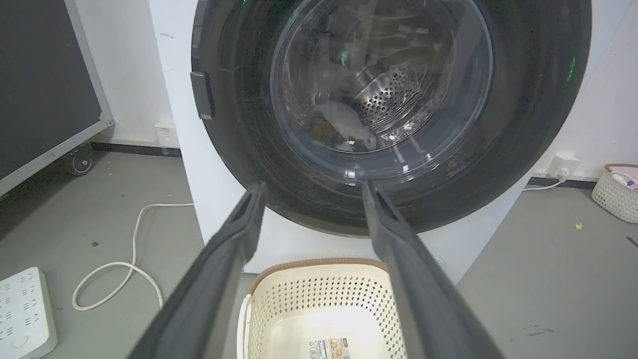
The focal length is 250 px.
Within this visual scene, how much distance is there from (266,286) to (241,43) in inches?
16.54

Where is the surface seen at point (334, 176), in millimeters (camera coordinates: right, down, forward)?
(29, 5, 427)

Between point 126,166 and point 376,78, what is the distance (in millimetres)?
1095

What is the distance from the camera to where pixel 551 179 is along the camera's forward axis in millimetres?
1037

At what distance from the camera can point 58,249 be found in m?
0.645

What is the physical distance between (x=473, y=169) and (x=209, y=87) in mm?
396

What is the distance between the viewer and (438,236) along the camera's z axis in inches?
19.64

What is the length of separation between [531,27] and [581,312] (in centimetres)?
76.5

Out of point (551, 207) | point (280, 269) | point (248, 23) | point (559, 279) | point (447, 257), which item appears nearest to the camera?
point (248, 23)

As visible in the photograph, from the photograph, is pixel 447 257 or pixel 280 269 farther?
pixel 447 257

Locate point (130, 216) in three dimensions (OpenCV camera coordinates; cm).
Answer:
(-60.3, 13.6, 76.9)

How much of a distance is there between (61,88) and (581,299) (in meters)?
1.698

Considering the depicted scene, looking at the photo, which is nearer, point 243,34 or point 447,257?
point 243,34

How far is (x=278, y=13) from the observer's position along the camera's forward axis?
0.974 feet

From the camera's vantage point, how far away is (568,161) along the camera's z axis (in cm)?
97.4

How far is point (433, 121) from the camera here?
396 mm

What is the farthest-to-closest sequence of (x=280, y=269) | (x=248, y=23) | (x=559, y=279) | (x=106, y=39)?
(x=106, y=39), (x=559, y=279), (x=280, y=269), (x=248, y=23)

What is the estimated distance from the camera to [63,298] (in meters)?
0.534

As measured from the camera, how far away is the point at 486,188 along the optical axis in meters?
0.369

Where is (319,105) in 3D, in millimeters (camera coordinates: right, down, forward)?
(2, -112, 399)

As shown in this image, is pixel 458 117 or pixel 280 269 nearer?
pixel 458 117

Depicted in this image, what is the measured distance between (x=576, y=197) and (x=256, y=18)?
1.433 m

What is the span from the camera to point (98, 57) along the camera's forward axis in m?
0.861
